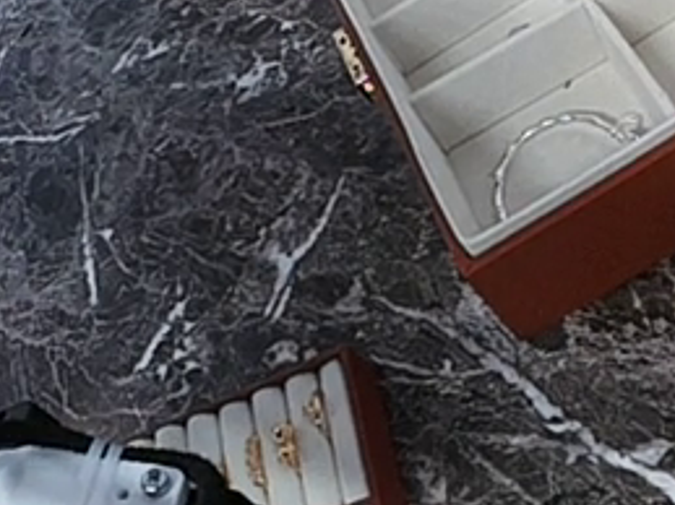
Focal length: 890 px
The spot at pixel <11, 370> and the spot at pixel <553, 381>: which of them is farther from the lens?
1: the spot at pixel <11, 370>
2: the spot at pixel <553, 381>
1
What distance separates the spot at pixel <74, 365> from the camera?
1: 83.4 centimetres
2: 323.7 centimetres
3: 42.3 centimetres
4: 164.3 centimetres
3
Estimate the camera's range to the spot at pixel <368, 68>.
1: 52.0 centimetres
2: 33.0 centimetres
2
